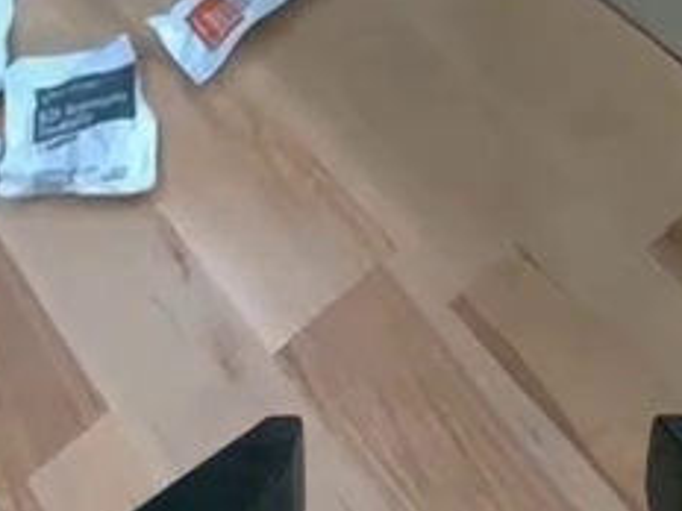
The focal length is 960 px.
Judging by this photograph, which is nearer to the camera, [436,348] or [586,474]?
[586,474]

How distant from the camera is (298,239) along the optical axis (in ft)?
0.871

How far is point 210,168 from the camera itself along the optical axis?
11.10 inches

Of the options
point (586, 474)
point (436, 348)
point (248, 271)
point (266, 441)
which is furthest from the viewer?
point (248, 271)

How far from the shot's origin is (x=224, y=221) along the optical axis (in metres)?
0.274

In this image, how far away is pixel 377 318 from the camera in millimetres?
250

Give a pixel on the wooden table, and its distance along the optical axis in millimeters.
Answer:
(413, 318), 248 millimeters

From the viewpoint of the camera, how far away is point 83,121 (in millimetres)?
297

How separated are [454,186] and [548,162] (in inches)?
1.02

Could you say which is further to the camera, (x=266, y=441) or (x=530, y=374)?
(x=530, y=374)

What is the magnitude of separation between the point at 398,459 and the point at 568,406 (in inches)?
1.73

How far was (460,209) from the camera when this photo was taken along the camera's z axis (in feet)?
0.836

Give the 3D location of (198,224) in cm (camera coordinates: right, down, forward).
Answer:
(-4.0, -0.9, 27.6)

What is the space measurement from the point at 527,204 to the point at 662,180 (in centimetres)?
3.5

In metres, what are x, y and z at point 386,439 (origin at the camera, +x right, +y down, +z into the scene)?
(0.012, 0.046, 0.238)

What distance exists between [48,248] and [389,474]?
12.6 centimetres

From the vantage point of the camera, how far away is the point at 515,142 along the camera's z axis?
0.845ft

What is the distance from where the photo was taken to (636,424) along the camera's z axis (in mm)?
222
